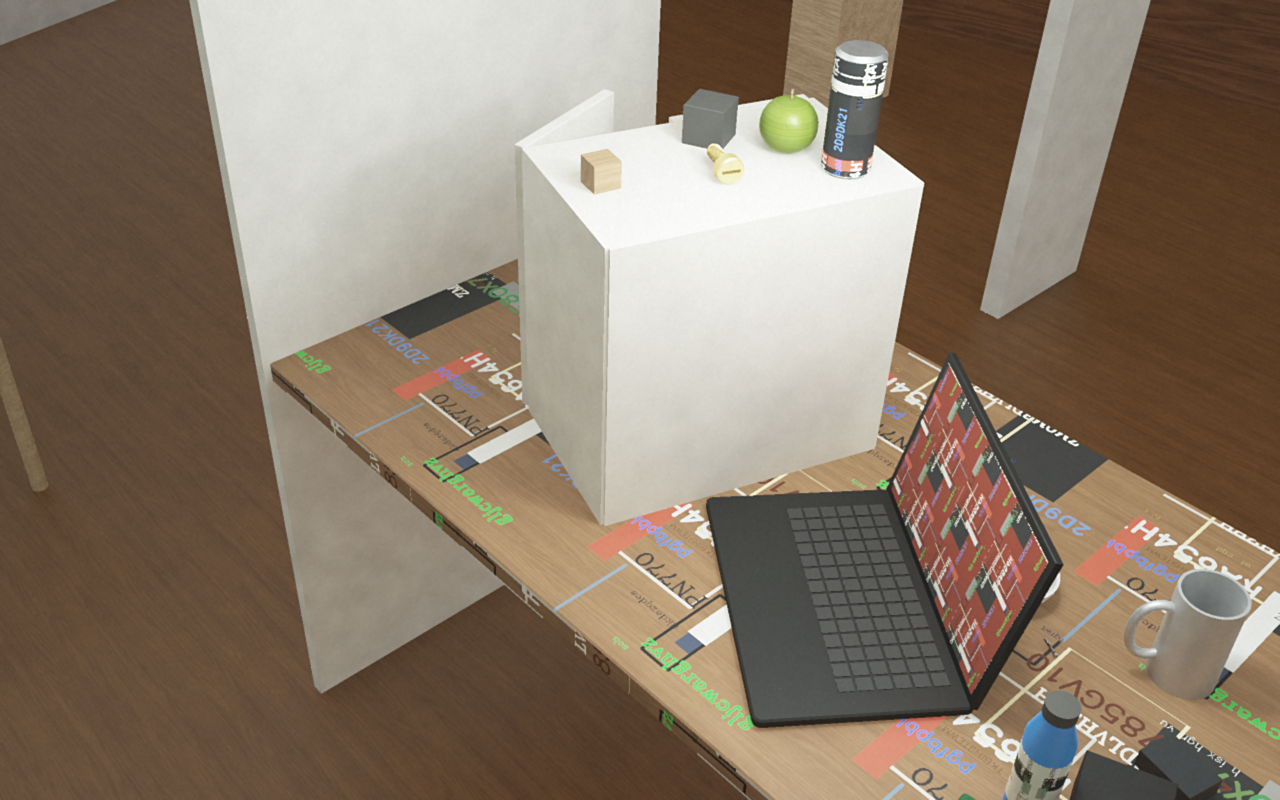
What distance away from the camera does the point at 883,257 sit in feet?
4.56

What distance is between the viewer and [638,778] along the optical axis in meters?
1.94

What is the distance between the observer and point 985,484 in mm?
1268

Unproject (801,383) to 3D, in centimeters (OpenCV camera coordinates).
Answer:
(18.0, -1.8, 144.8)

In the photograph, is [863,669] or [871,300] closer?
[863,669]

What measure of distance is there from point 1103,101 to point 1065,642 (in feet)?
5.98

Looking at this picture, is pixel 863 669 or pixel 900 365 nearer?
pixel 863 669

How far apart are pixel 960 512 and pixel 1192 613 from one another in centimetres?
23.3

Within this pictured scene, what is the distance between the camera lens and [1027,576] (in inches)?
46.13

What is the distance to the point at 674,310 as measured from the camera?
1.31 m

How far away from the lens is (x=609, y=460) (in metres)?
1.39

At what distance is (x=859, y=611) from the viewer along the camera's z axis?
1336 mm

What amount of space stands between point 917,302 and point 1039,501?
1564 mm

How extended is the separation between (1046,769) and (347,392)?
94.1 centimetres

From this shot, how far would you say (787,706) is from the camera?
123.6 centimetres

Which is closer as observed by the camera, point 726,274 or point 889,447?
point 726,274

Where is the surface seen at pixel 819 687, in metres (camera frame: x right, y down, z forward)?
(0.174, 0.279, 1.256)
